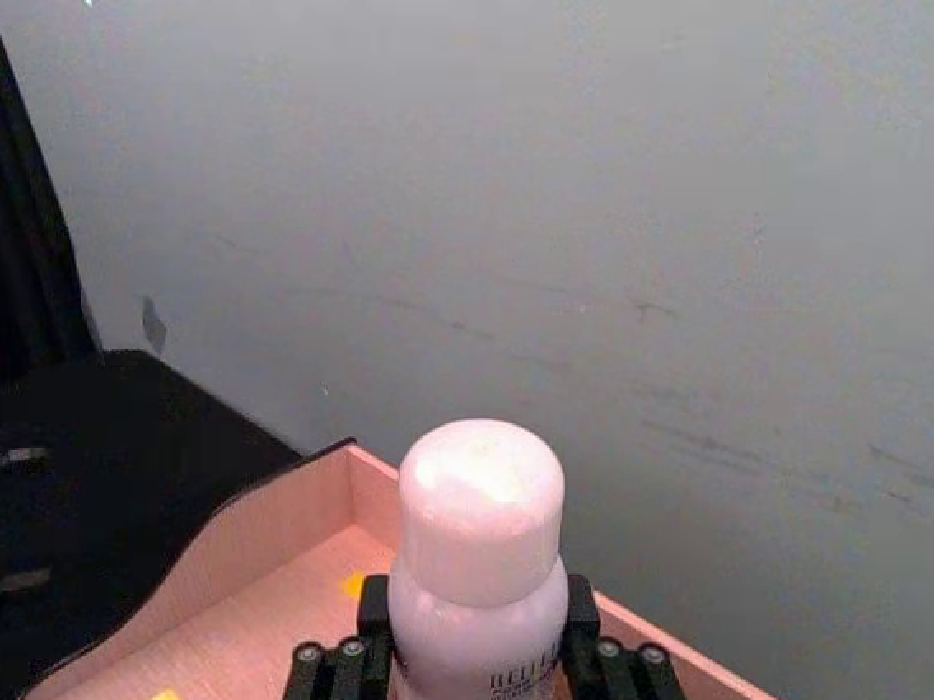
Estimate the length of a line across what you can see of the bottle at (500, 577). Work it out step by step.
Actual size ≈ 3.8 cm
Edges: (390, 581), (566, 575)
Size in pixels = √((566 - 390)² + (581 - 575)²) = 176 px
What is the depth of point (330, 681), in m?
0.136
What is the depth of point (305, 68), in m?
0.408
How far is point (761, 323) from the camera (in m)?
0.269
